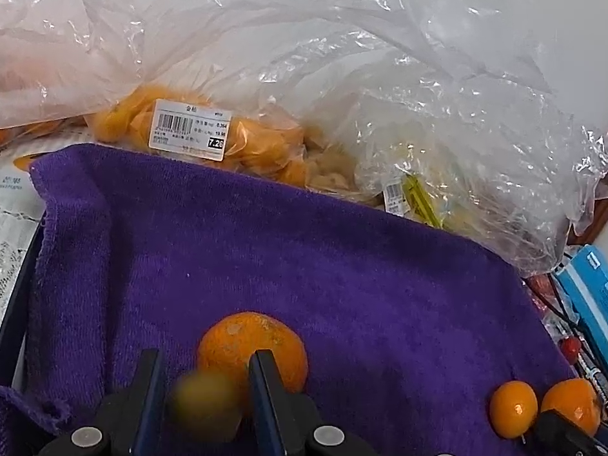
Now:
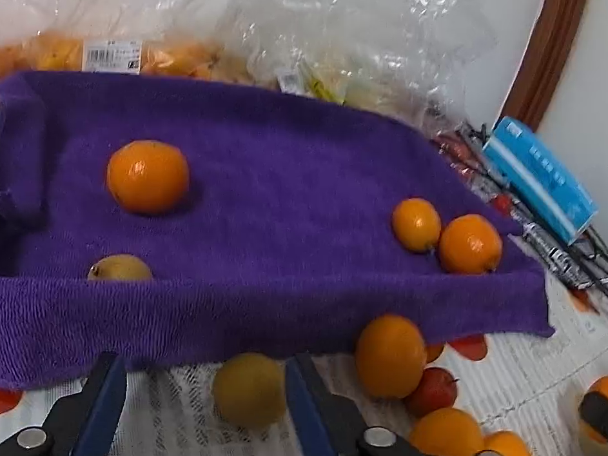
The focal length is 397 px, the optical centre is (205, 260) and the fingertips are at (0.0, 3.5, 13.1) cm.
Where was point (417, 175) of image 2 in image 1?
[508, 325]
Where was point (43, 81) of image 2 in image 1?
[104, 162]
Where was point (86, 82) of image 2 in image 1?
[161, 174]
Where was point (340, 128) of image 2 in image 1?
[442, 262]
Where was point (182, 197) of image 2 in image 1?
[291, 399]
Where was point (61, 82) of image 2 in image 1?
[129, 168]
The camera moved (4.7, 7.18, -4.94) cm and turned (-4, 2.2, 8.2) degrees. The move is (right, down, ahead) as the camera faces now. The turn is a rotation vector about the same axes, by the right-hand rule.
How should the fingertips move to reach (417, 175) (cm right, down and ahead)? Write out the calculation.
Match in image 1: (508, 325)
Lens distortion: too large to triangulate
Depth: about 29.3 cm
Right of the camera: about 17.7 cm
Down from the camera: about -7.1 cm
From the fingertips = (right, down, depth) - fingertips = (17.7, -7.1, 29.3) - (0.0, 3.5, 13.1) = (17.7, -10.6, 16.2) cm
Between the fingers? no
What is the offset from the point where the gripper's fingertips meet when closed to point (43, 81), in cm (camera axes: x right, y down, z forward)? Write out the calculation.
Match in image 1: (104, 162)
Lens distortion: too large to triangulate
Depth: about 24.4 cm
Right of the camera: about -11.5 cm
Down from the camera: about -12.7 cm
From the fingertips = (right, down, depth) - fingertips = (-11.5, -12.7, 24.4) - (0.0, 3.5, 13.1) = (-11.5, -16.2, 11.3) cm
Between the fingers? no
